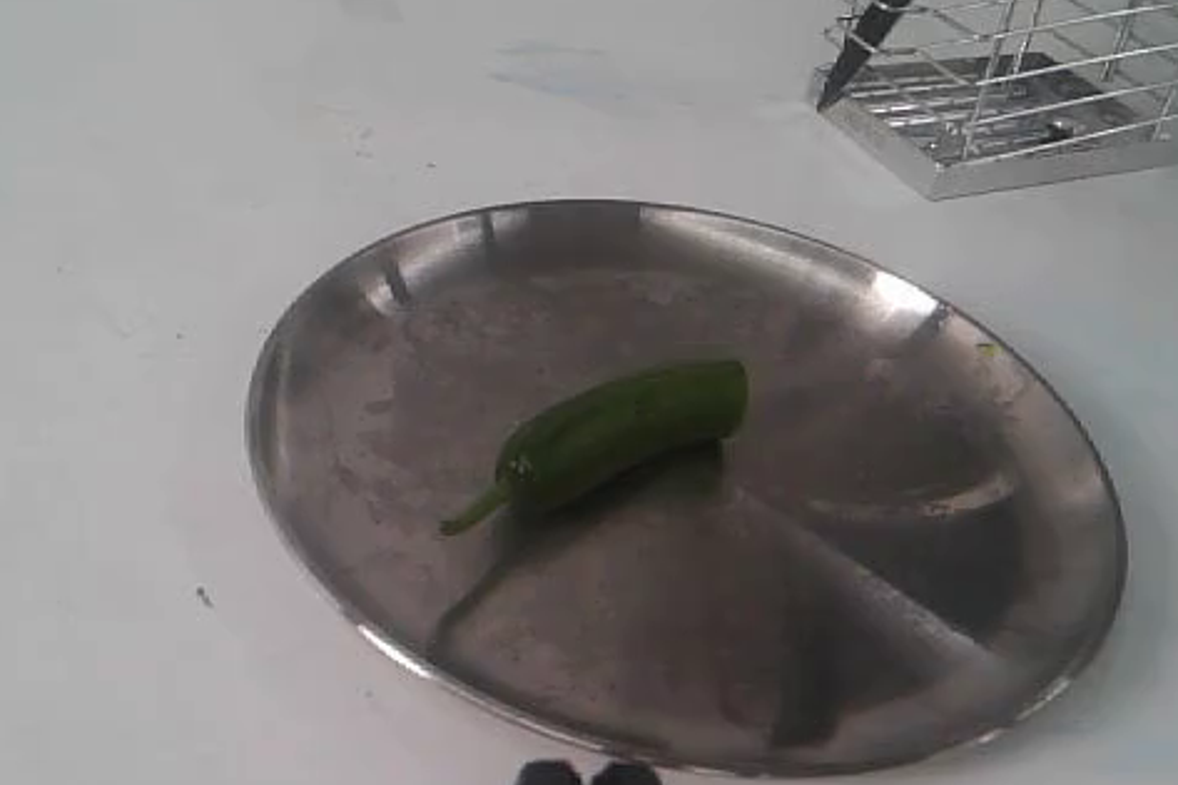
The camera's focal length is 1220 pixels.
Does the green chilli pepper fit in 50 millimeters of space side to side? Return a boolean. True
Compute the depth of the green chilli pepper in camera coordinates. 340 millimeters.
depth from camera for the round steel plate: 333 millimeters.
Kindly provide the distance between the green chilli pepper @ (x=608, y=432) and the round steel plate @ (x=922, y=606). 98 millimeters.
